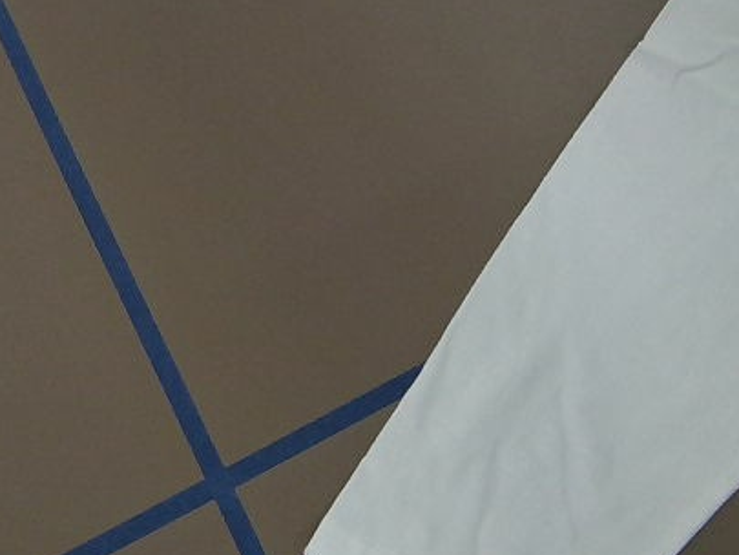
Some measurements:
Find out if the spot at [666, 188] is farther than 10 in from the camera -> yes
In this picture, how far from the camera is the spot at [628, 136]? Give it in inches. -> The distance between the lens and the spot at [628, 136] is 16.7 in.
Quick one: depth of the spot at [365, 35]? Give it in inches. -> The spot at [365, 35] lies at roughly 17.0 in from the camera.
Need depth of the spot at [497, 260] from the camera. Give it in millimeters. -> The camera sees the spot at [497, 260] at a depth of 412 mm.
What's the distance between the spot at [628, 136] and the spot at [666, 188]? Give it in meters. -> The real-world distance between the spot at [628, 136] and the spot at [666, 188] is approximately 0.032 m.
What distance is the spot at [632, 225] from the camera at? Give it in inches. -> From the lens, the spot at [632, 225] is about 16.4 in away.
